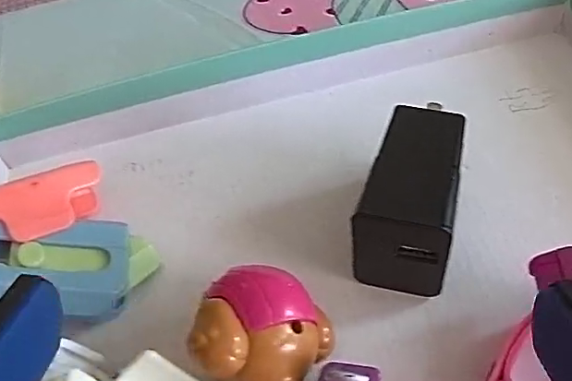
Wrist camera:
Measured against the coral-and-blue cutter, does the black charger sit left or right in the frame?
[a] left
[b] right
Answer: b
With the coral-and-blue cutter as the reference, is the purple lighter to its left or right in the image?
[a] right
[b] left
Answer: a
Is the 3 inches finger gap too small to fit the black charger?
[a] Yes
[b] No
Answer: b
